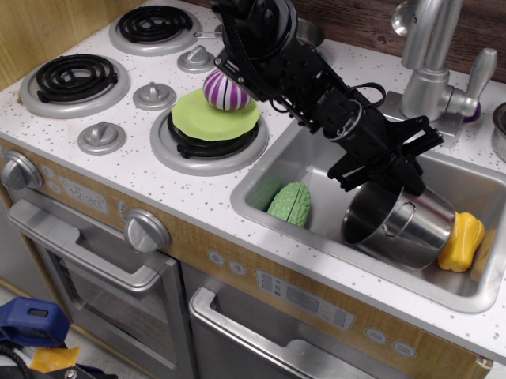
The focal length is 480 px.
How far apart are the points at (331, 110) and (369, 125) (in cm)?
4.2
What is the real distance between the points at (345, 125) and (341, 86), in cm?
3.2
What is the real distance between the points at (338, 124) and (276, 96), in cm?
6.2
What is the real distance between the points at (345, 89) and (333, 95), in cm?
1.8
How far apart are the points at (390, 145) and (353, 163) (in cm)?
3.7
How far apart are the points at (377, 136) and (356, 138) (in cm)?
1.9
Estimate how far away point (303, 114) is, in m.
0.394
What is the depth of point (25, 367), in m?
0.262
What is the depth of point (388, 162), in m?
0.428
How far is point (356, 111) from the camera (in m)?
0.388
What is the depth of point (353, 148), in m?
0.409
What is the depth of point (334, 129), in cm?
38.8
